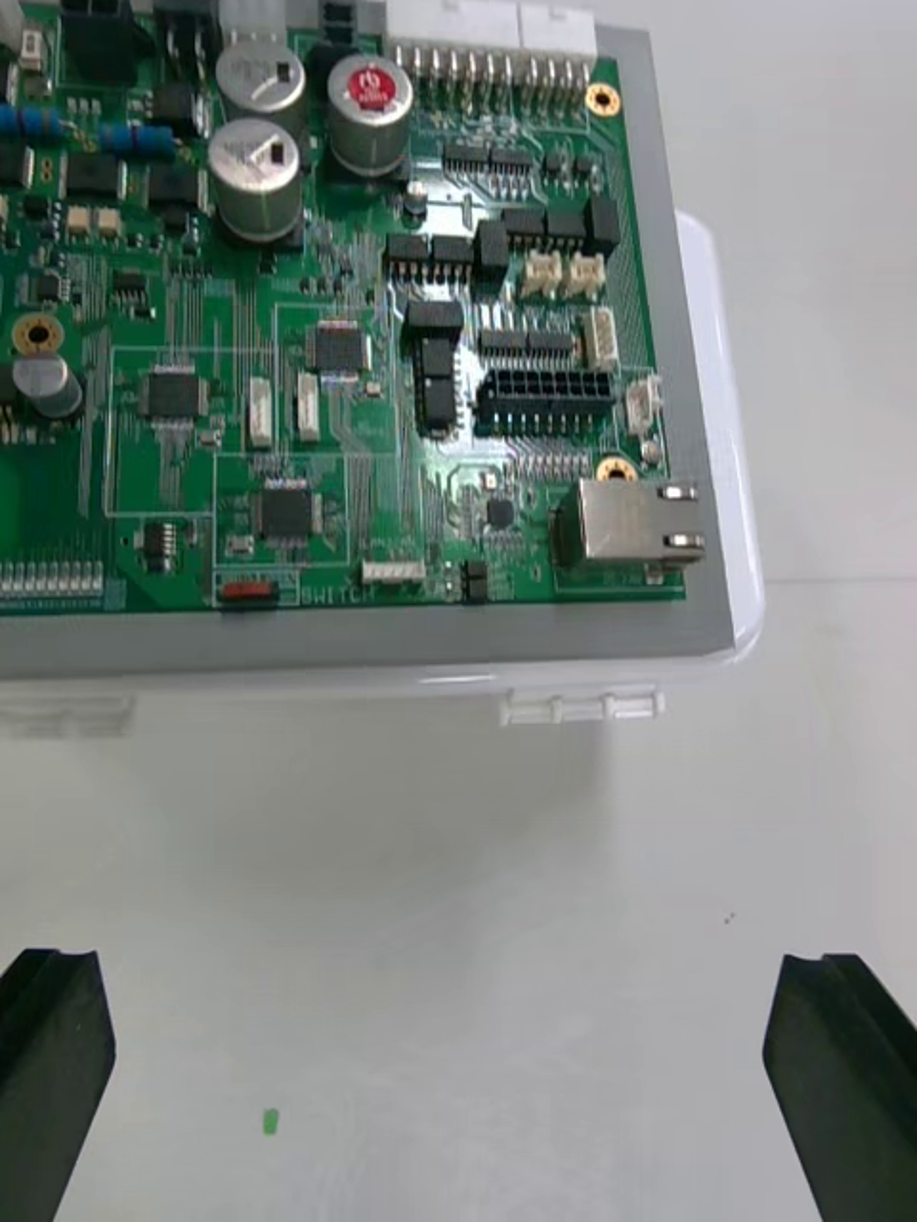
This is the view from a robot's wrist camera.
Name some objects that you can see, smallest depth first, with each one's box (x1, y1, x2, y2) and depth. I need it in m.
1. green circuit board: [0, 6, 684, 615], 0.149 m
2. small green fragment: [264, 1107, 279, 1136], 0.266 m

